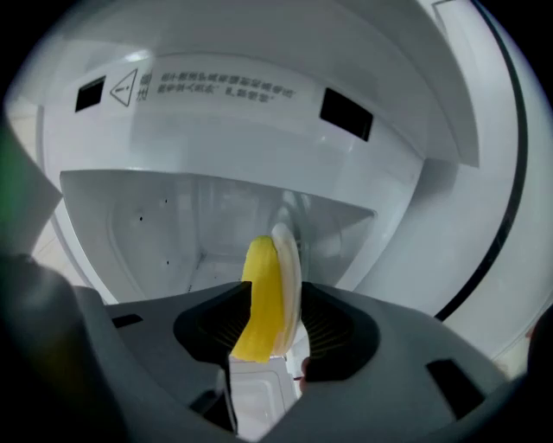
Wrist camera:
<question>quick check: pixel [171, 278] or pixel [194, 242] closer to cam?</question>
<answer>pixel [171, 278]</answer>
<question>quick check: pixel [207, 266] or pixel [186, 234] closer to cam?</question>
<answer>pixel [186, 234]</answer>
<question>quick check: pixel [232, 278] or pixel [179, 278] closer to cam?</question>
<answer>pixel [179, 278]</answer>
